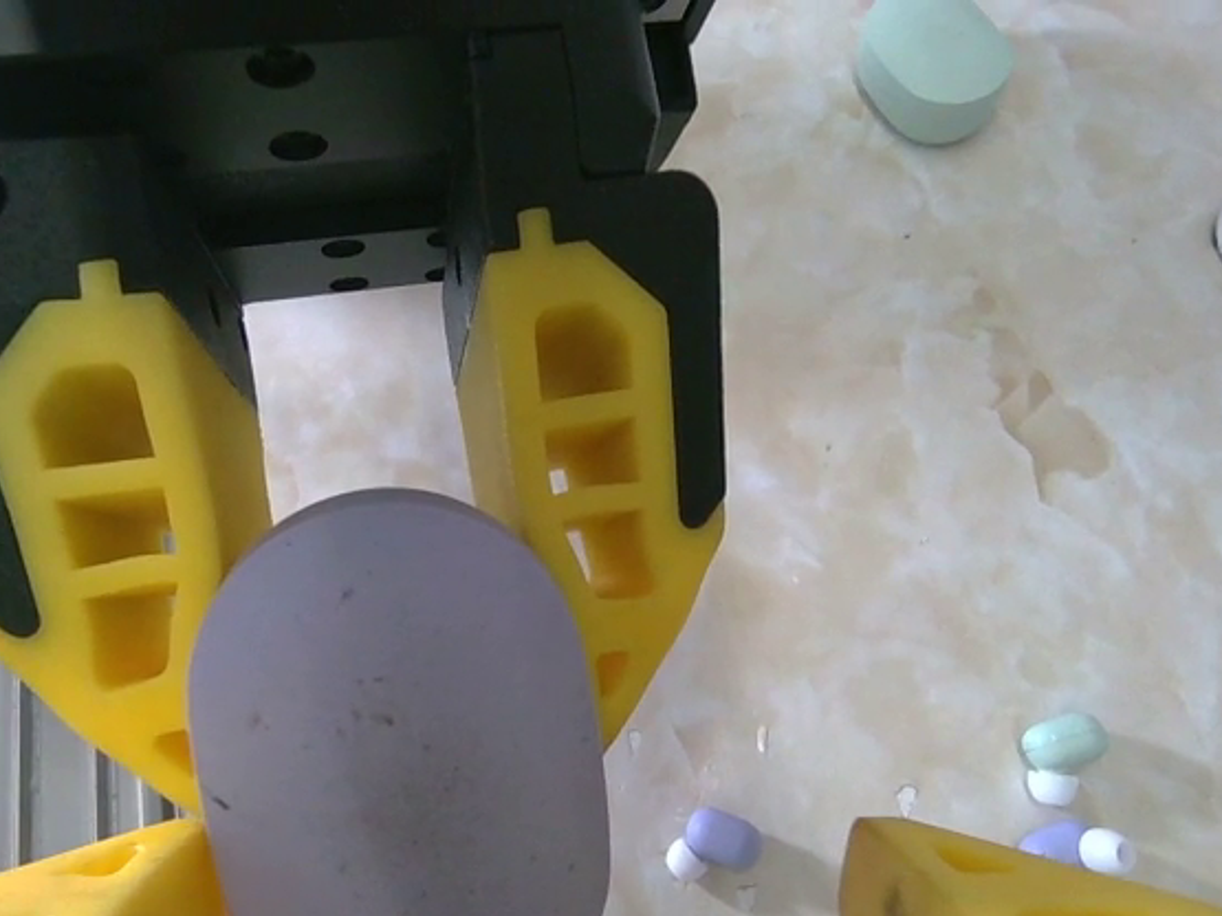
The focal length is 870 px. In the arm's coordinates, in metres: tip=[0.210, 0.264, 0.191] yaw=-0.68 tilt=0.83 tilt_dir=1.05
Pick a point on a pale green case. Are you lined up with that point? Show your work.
Pale green case: pixel (928, 62)
Going straight down, the gripper lands at: (539, 865)
Error right in the picture ≈ 0.118 m
Error up in the picture ≈ 0.266 m
Picture right, in the arm's axes = (cos(yaw), sin(yaw)) = (cos(-0.68), sin(-0.68)) = (0.778, -0.629)
Picture up, in the arm's axes = (-sin(yaw), cos(yaw)) = (0.629, 0.778)
Move = error right * picture right + error up * picture up = 0.118 * (0.778, -0.629) + 0.266 * (0.629, 0.778) = (0.259, 0.133) m
New position = tip + move = (0.210, 0.264) + (0.259, 0.133) = (0.469, 0.397) m
Length of the move = sqrt(0.259^2 + 0.133^2) = 0.291 m
Lined up (within 0.02 m)? 0.291 >= 0.02, so no
